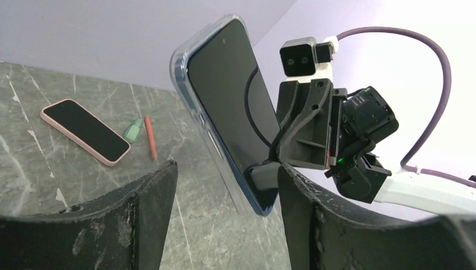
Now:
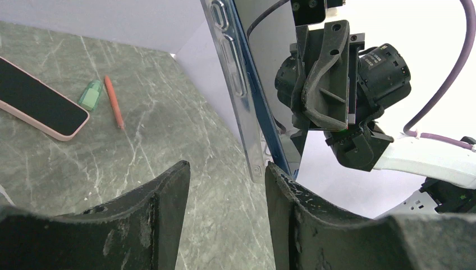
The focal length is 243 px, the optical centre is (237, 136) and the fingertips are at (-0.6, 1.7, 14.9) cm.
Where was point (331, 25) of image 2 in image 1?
[316, 81]
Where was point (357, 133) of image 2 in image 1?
[352, 166]
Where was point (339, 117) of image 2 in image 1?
[319, 161]
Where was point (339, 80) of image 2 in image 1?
[322, 128]
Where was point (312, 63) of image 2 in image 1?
[295, 116]
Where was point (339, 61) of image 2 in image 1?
[321, 112]
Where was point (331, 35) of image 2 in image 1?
[315, 91]
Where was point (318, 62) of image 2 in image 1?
[299, 116]
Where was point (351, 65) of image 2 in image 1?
[333, 114]
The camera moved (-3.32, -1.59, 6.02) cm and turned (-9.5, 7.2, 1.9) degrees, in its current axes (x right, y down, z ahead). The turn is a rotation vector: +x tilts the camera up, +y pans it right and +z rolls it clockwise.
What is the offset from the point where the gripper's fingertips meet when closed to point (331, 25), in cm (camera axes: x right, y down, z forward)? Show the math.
Same point in image 1: (316, 81)
Lens distortion: small
Without the rotation = (316, 81) rotated by (9.5, -7.2, -1.9) degrees = (284, 37)
Parallax in x = 284 - 331 = -47 px
Pixels from centre = 284 - 237 = 47 px
Depth = (focal length * move right - pixels from centre * move ahead) / parallax = (243 * (-3.32) - 47 * 6.02) / (-47) = (-806.76 - 282.94) / (-47) = -1089.7 / (-47) = 23.2 cm
Right of the camera ~ 9.1 cm
Down from the camera ~ -10.7 cm
Offset = (right, down, depth) - fingertips = (9.1, -10.7, 23.2) - (-0.6, 1.7, 14.9) = (9.7, -12.4, 8.3) cm
If I closed now, would that point be between the fingertips? no
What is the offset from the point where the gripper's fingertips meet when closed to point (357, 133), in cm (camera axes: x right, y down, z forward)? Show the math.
Same point in image 1: (352, 166)
Lens distortion: small
Without the rotation = (352, 166) rotated by (9.5, -7.2, -1.9) degrees = (316, 122)
Parallax in x = 316 - 357 = -41 px
Pixels from centre = 316 - 237 = 79 px
Depth = (focal length * move right - pixels from centre * move ahead) / parallax = (243 * (-3.32) - 79 * 6.02) / (-41) = (-806.76 - 475.58) / (-41) = -1282.34 / (-41) = 31.3 cm
Right of the camera ~ 15.7 cm
Down from the camera ~ -0.4 cm
Offset = (right, down, depth) - fingertips = (15.7, -0.4, 31.3) - (-0.6, 1.7, 14.9) = (16.3, -2.1, 16.4) cm
If I closed now, would that point be between the fingertips? no
